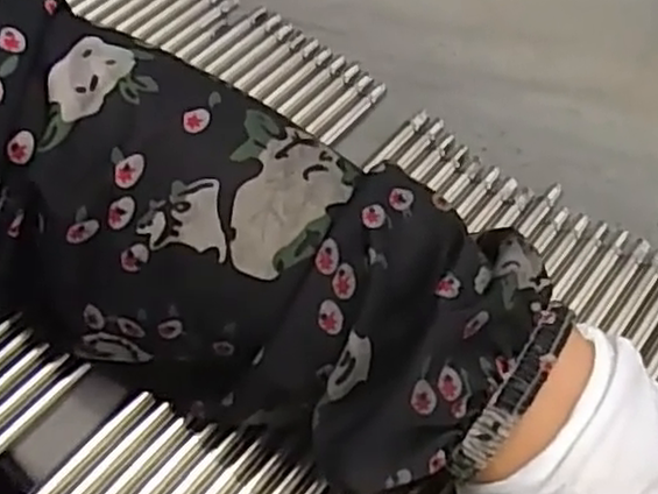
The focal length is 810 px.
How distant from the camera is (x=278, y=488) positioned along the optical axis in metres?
0.27

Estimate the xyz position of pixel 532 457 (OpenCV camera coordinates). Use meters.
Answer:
(0.052, 0.053, 0.212)

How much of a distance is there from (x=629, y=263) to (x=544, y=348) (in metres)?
0.11

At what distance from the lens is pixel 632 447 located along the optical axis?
217mm

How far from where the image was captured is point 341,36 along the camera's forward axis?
37.1 cm

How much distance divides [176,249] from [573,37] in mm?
240

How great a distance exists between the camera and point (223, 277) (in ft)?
0.72

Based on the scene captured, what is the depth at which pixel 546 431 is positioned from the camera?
212 millimetres

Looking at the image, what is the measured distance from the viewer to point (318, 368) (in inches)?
8.68

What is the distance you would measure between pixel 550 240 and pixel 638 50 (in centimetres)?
12.2

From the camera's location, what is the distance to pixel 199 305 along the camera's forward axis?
22.5 centimetres

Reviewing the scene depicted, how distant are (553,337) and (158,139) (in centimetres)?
11.7

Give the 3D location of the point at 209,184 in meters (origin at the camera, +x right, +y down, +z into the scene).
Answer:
(-0.031, -0.017, 0.214)

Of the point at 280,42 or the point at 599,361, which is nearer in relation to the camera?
the point at 599,361

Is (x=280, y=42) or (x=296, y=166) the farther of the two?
(x=280, y=42)

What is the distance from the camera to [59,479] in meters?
0.27

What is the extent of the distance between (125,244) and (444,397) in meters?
0.09

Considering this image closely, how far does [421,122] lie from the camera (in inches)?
13.37

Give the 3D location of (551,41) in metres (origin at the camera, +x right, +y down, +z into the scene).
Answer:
(0.105, -0.097, 0.369)

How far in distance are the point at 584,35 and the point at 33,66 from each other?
26.0 centimetres
